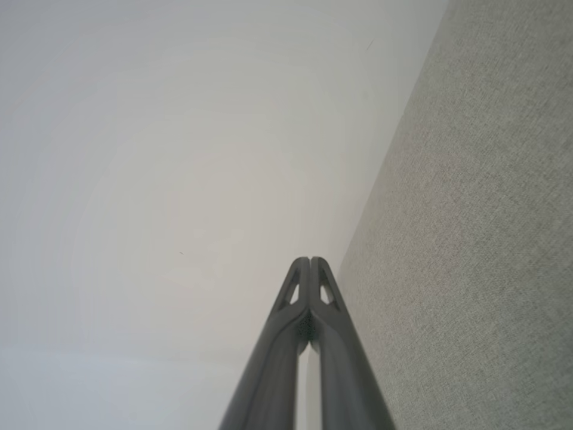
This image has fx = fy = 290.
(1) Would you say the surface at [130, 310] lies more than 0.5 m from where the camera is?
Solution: Yes
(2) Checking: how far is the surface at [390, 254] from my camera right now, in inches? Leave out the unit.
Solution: 10.9
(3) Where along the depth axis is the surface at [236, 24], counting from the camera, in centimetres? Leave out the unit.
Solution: 43.8
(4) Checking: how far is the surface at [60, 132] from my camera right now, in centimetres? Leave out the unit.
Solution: 50.2
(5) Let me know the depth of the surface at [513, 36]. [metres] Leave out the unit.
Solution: 0.160
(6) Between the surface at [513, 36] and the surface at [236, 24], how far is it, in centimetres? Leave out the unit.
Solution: 38.9
